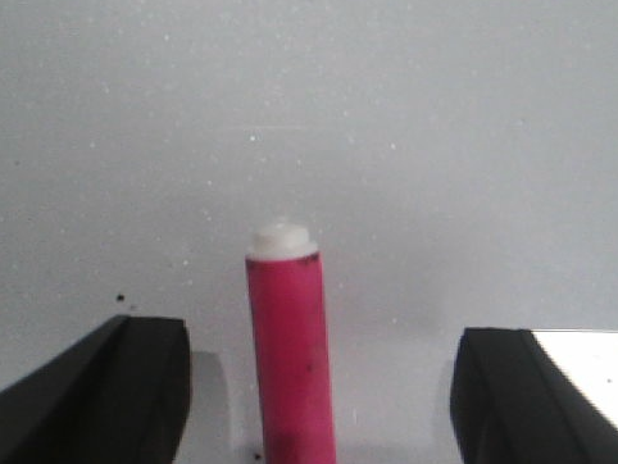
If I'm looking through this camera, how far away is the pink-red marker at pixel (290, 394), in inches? Roughly 5.4 inches from the viewpoint.
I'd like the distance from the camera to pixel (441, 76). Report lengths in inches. About 5.5 inches from the camera.
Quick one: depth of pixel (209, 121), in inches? I'd say 5.5 inches.
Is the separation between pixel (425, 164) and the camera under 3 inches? Nope.
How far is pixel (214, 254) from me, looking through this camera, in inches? Around 5.6 inches.
